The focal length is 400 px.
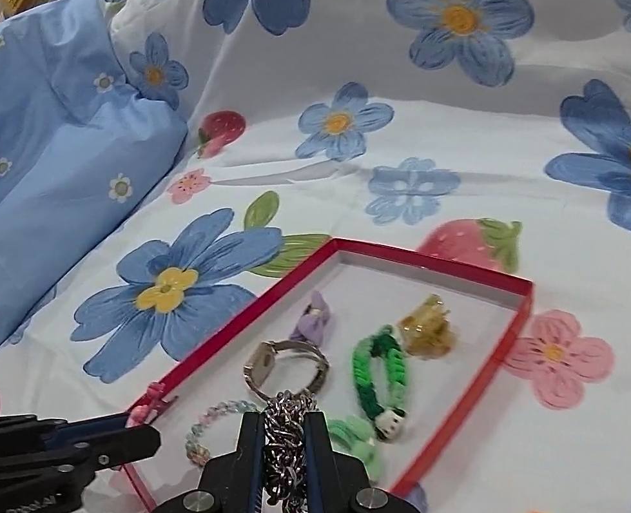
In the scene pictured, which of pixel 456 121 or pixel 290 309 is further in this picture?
pixel 456 121

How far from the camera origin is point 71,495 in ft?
0.372

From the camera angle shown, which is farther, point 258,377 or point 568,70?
point 568,70

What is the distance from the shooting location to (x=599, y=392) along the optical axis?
19.6 centimetres

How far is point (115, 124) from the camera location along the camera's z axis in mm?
660

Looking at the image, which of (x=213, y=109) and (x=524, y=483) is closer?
(x=524, y=483)

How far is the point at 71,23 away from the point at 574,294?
3.353 ft

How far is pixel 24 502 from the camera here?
0.312 ft

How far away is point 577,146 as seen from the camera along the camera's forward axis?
1.258 feet

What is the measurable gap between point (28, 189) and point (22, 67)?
1.086ft

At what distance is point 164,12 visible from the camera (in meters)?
0.594

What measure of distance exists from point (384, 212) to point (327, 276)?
115 mm

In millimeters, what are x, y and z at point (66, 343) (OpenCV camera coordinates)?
(-306, 97, 412)

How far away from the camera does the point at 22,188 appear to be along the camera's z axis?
57.7 cm

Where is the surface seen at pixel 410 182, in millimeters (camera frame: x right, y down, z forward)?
(111, -87, 449)

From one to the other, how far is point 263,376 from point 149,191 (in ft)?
1.677

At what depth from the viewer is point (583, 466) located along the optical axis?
0.537 feet

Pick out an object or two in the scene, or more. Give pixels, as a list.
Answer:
- silver chain (285, 459)
